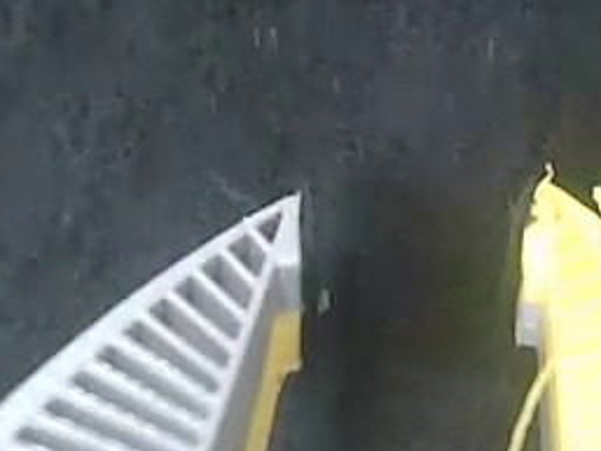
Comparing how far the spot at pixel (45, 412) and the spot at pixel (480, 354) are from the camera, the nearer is the spot at pixel (45, 412).
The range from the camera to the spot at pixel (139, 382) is 10.3 centimetres.
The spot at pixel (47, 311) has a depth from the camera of 14.8 centimetres.
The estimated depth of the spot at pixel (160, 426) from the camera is 9.8 centimetres.
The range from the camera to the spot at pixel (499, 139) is 13.9 centimetres.
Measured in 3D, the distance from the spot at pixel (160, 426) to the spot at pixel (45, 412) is 1.0 centimetres.
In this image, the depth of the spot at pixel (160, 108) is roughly 14.4 centimetres.
